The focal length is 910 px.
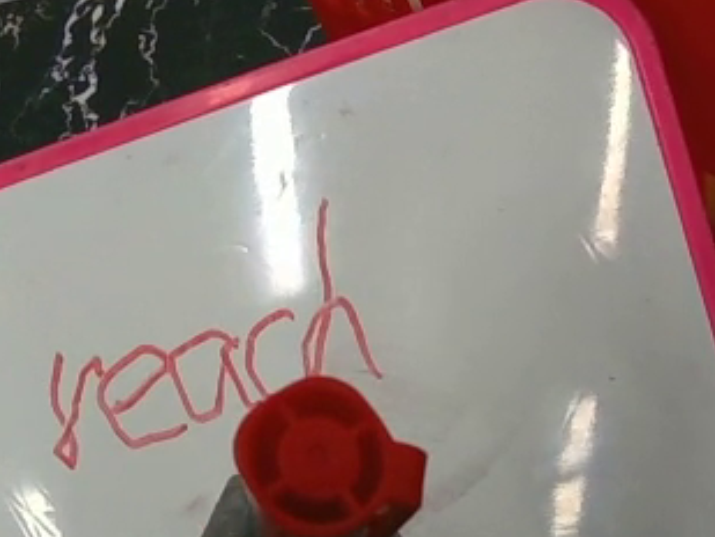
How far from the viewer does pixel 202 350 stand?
0.766 feet

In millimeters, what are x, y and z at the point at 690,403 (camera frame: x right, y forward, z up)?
(81, 222, -33)

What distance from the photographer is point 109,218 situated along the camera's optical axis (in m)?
0.236

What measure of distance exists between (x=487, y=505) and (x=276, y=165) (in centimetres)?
10.1

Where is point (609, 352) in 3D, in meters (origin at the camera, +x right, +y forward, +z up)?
(0.062, 0.223, -0.021)

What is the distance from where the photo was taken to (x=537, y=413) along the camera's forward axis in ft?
0.737

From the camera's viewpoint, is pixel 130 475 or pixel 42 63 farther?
pixel 42 63

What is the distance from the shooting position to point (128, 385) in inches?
9.24

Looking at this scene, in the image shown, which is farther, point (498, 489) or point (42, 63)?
point (42, 63)

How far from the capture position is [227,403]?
0.232 metres

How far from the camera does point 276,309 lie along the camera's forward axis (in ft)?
0.761

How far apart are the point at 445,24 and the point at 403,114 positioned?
0.077 ft

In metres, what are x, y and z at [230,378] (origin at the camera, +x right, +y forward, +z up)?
(-0.033, 0.233, -0.029)

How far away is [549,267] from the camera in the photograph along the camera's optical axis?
0.226 m

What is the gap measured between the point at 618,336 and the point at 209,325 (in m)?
0.103

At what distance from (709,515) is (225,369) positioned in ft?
0.415

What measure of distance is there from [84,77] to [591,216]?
1.359 feet

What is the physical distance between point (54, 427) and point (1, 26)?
456 millimetres

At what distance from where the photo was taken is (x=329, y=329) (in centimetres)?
23.1

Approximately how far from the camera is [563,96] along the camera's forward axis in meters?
0.226

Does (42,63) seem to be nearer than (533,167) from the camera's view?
No
